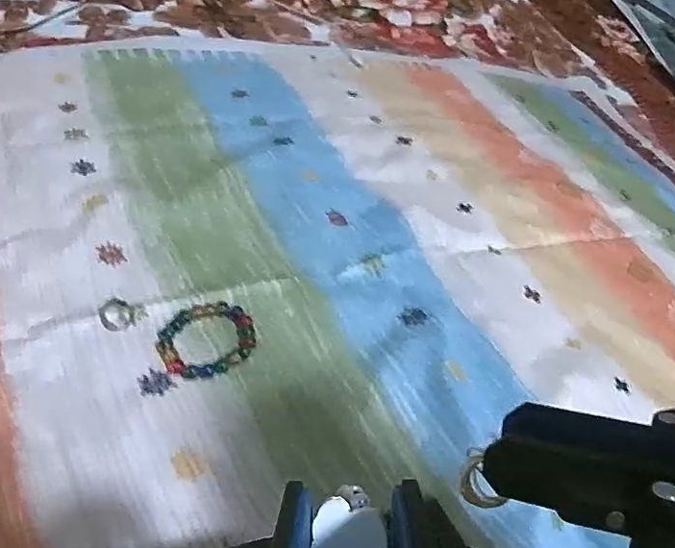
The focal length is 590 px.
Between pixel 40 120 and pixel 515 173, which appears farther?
pixel 515 173

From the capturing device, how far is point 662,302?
567 millimetres

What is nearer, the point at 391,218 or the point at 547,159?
the point at 391,218

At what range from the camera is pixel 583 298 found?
1.724ft

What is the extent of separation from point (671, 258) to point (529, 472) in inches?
25.08

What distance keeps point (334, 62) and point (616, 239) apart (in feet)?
1.422

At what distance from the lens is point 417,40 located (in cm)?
95.8

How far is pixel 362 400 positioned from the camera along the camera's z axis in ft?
1.205

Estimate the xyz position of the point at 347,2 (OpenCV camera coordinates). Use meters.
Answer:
(0.015, -0.473, 0.949)

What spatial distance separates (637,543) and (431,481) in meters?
0.227

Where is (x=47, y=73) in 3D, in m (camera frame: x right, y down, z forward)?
(-0.315, -0.230, 0.570)

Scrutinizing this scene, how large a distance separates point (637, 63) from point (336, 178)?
0.968 metres

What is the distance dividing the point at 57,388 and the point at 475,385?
0.899 feet

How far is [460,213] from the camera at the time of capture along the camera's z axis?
56.4cm

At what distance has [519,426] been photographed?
0.154m

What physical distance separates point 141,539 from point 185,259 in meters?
0.215

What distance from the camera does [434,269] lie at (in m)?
0.485

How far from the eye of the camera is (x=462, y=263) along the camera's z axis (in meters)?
0.504

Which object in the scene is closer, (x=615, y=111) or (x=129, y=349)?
(x=129, y=349)

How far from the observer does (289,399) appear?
354 millimetres

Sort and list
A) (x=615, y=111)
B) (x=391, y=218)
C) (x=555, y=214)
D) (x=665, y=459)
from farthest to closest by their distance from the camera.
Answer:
1. (x=615, y=111)
2. (x=555, y=214)
3. (x=391, y=218)
4. (x=665, y=459)

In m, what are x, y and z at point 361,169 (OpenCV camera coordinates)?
(0.023, -0.102, 0.572)

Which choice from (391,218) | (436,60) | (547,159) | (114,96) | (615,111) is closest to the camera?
(391,218)
